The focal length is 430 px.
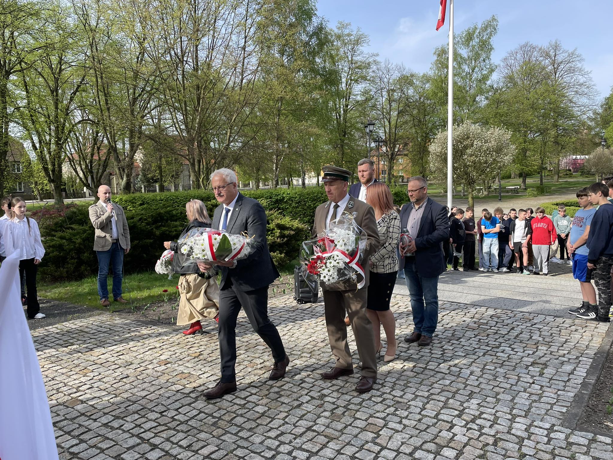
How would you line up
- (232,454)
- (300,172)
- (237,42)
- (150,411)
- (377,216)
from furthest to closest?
(300,172) → (237,42) → (377,216) → (150,411) → (232,454)

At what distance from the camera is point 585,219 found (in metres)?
7.43

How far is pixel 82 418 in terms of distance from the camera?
4027 millimetres

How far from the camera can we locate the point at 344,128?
3775cm

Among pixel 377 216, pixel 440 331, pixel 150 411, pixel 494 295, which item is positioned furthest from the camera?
pixel 494 295

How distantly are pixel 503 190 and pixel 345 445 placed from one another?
5154cm

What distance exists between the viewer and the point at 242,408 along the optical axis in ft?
13.5

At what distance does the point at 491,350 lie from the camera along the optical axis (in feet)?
18.0

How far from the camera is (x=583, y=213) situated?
24.8ft

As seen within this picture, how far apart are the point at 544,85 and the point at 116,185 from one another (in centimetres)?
4040

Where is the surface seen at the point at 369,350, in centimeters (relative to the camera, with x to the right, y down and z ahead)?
(64, 123, 443)

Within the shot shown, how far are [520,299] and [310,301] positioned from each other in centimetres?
389

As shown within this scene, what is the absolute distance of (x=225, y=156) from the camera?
18.6m

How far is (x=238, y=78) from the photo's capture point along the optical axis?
17.6 meters

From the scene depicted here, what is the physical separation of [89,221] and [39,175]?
20280 mm

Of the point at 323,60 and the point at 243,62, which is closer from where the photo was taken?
the point at 243,62

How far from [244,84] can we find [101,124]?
5.97 meters

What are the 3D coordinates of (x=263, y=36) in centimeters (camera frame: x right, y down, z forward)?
(-168, -760, 1708)

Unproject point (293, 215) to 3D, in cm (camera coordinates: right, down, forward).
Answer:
(-38, -42, 1249)

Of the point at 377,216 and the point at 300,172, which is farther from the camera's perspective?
the point at 300,172

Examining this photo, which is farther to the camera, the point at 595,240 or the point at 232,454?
the point at 595,240

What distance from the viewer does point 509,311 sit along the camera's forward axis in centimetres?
724

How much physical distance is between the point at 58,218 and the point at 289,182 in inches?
973
